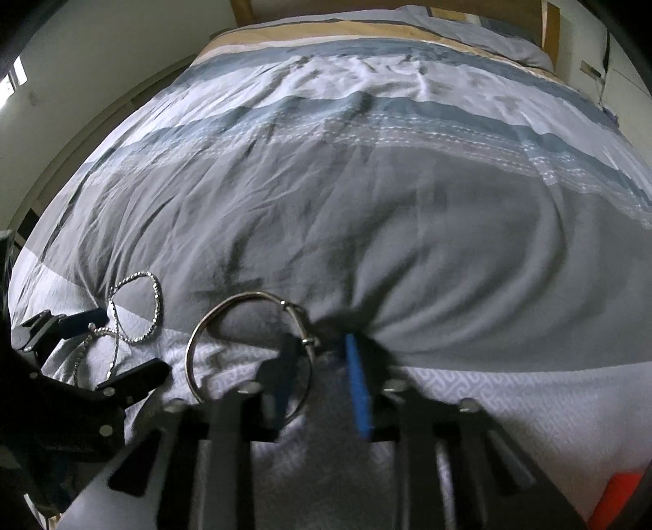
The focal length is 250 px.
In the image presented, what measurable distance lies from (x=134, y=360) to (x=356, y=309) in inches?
5.09

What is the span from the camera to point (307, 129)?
0.622 ft

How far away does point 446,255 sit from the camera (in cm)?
11.2

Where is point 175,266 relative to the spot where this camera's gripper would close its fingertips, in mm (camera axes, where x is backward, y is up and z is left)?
(-8, 42, 93)

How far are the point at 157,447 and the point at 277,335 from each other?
2.77 inches

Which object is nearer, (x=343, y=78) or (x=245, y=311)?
(x=245, y=311)

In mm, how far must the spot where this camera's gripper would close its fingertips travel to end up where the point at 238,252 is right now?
68

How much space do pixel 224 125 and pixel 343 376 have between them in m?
0.282

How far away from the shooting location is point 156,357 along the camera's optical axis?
11.0 cm

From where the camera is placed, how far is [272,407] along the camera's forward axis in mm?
68

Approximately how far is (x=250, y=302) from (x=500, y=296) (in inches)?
4.76

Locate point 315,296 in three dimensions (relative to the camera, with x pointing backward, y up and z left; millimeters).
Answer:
(-113, -10, 3)

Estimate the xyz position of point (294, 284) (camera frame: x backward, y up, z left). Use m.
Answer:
(-0.118, -0.005, 0.013)

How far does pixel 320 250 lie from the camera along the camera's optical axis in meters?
0.124

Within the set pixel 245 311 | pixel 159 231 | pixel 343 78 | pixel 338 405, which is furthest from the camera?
pixel 343 78

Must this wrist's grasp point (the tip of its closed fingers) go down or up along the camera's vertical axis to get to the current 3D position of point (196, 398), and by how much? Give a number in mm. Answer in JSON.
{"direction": "down", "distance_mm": 21}

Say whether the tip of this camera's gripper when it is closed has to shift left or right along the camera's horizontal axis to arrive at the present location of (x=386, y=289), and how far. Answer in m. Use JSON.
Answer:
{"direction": "right", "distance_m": 0.028}

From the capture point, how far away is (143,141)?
287 mm

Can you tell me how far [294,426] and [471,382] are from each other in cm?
7.4

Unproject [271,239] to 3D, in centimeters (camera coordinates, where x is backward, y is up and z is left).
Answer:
(-13.3, 1.9, 2.7)

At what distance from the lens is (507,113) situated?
0.197 meters

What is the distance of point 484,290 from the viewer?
10.0 cm

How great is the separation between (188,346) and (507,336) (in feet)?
0.503

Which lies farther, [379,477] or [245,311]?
[245,311]

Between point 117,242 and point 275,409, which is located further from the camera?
point 117,242

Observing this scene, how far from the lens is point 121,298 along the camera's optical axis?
135 mm

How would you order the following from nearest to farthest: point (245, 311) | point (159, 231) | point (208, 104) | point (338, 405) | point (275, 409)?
point (275, 409) → point (338, 405) → point (245, 311) → point (159, 231) → point (208, 104)
